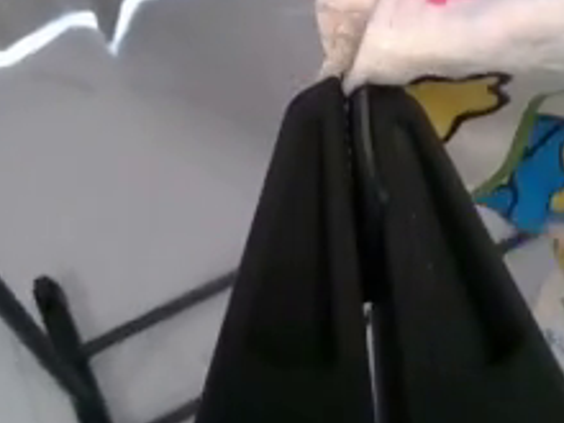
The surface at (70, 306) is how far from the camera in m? 1.20
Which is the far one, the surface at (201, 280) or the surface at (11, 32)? surface at (11, 32)
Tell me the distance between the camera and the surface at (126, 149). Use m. 1.33
